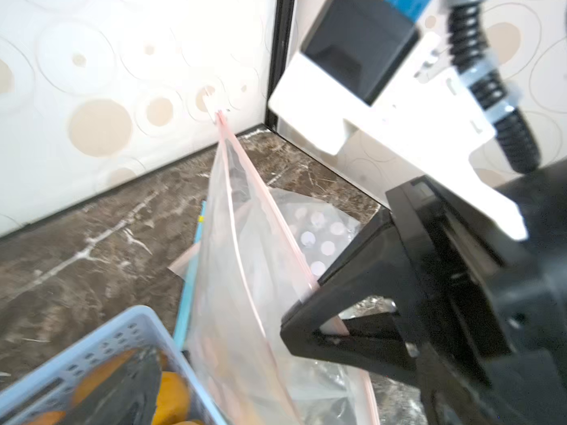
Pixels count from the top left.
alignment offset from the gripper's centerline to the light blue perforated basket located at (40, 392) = Left 0.241 meters, then down 0.183 meters.
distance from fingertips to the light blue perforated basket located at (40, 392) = 0.317 meters.
